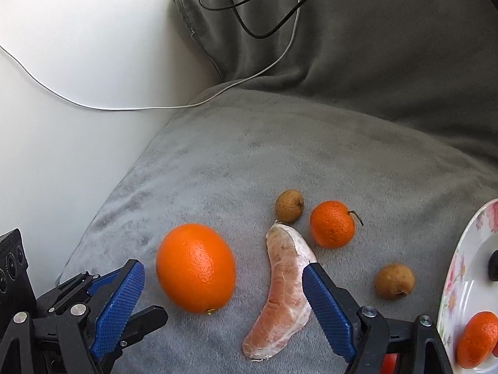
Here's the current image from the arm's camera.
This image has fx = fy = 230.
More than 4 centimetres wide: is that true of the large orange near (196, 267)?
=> Yes
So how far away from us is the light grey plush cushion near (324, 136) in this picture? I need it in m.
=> Its depth is about 0.213 metres.
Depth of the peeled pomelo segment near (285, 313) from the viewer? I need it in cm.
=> The camera is 13.3 centimetres from the peeled pomelo segment near (285, 313).
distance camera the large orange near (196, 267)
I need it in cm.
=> It's roughly 15.2 centimetres from the lens.
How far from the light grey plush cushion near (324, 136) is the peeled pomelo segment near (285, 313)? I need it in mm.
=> The distance is about 177 millimetres.
